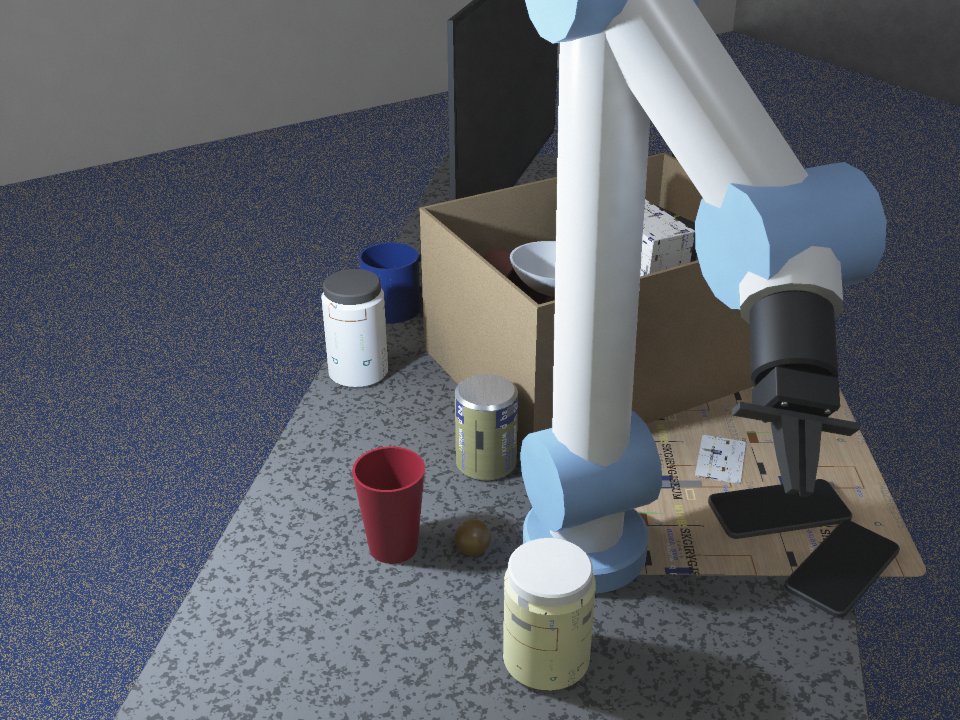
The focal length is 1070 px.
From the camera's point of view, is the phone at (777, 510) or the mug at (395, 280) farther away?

the mug

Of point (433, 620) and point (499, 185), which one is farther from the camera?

point (499, 185)

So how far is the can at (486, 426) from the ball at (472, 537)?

0.5 ft

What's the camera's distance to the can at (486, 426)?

4.0 ft

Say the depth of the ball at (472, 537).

3.8 ft

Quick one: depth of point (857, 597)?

3.6 ft

